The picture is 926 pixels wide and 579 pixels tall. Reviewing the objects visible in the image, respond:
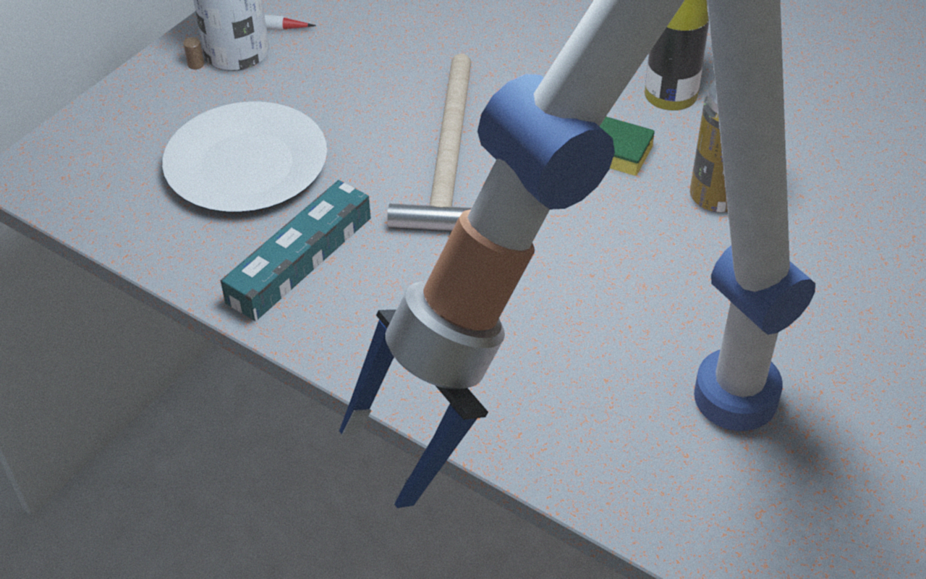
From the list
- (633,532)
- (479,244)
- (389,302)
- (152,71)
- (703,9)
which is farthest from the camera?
(152,71)

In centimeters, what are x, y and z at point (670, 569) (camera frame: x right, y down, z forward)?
(18.2, 24.6, 114.3)

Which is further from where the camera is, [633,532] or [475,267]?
[633,532]

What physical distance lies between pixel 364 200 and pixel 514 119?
0.605 m

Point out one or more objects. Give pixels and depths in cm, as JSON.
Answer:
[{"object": "cylinder", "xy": [193, 53], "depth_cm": 160.4}, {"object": "box", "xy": [296, 250], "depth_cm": 136.0}]

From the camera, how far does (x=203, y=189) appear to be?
1.463 m

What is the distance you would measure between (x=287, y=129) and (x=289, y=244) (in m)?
0.217

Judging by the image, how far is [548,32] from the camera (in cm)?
166.8

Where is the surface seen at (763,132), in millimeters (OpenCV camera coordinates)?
(218, -114, 943)

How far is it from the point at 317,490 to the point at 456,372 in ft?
4.463

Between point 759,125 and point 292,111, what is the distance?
0.740m

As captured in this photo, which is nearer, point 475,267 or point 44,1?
point 475,267

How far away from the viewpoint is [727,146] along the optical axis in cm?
97.1

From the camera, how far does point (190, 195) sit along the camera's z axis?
4.747 ft

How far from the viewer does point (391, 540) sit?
2.128 meters

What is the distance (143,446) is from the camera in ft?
7.414

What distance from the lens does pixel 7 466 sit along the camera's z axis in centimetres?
206.5

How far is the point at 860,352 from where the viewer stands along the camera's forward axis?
51.44 inches
